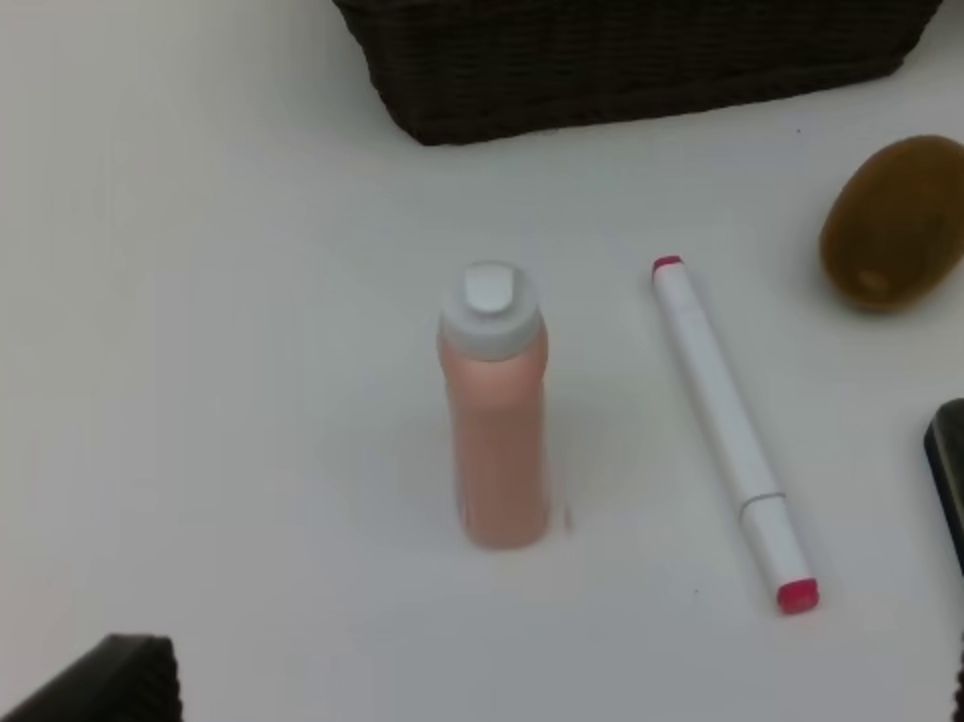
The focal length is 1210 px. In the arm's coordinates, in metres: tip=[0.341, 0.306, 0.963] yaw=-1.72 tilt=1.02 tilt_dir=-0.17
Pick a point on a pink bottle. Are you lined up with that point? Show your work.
Pink bottle: at (495, 413)
Going straight down, the gripper lands: below the image
Error right in the image: about -0.007 m
Error up in the image: about 0.156 m
Image right, in the arm's axes = (cos(yaw), sin(yaw)) = (cos(-1.72), sin(-1.72)) = (-0.149, -0.989)
Image up, in the arm's axes = (-sin(yaw), cos(yaw)) = (0.989, -0.149)
Move = error right * image right + error up * image up = -0.007 * (-0.149, -0.989) + 0.156 * (0.989, -0.149) = (0.155, -0.016) m
Target = tip + move = (0.341, 0.306) + (0.155, -0.016) = (0.496, 0.290) m
Length of the move = sqrt(0.155^2 + (-0.016)^2) = 0.156 m
Lined up (within 0.02 m)? 0.156 >= 0.02, so no
